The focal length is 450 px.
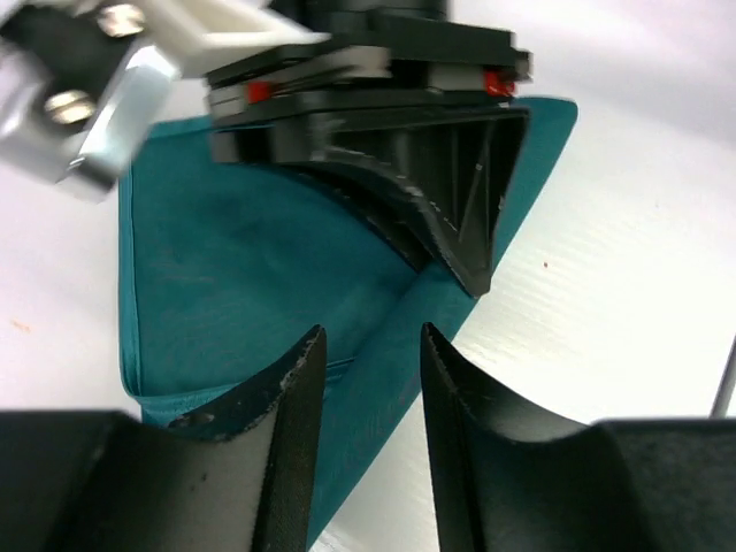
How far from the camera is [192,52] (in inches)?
4.32

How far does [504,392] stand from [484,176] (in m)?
0.10

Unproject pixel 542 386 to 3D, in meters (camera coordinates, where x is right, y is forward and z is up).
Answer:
(0.076, 0.204, -0.050)

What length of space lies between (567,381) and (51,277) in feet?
0.86

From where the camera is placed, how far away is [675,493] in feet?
0.10

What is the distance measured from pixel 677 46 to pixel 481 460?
1.041 ft

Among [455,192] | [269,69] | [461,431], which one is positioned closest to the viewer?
[461,431]

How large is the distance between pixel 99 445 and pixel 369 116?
105 mm

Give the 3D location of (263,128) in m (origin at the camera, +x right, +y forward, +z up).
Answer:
(-0.031, 0.125, 0.042)

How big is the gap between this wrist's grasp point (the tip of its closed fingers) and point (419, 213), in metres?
0.04

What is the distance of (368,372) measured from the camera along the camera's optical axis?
192 mm

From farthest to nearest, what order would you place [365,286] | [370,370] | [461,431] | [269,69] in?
[365,286]
[370,370]
[269,69]
[461,431]

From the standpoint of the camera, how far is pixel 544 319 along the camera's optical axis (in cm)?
21.5

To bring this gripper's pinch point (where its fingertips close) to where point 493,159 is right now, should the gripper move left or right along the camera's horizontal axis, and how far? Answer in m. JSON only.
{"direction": "right", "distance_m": 0.046}

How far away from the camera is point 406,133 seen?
0.14m

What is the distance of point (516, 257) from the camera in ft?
0.74

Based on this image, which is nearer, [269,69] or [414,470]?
[269,69]

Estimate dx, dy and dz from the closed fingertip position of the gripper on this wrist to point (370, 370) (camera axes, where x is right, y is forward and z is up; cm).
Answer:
(0.0, 4.2, -2.1)

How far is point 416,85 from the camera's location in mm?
135

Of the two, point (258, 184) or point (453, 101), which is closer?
point (453, 101)

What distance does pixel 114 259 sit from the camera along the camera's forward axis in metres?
0.23

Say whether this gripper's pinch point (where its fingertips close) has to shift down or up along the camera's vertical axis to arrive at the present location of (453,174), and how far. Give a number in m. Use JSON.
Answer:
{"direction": "up", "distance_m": 0.055}

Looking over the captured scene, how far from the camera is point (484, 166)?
0.546 feet

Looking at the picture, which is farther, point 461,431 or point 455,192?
point 455,192

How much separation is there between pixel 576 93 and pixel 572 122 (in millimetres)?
26

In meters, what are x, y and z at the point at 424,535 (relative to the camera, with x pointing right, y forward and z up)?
(0.021, 0.184, -0.106)
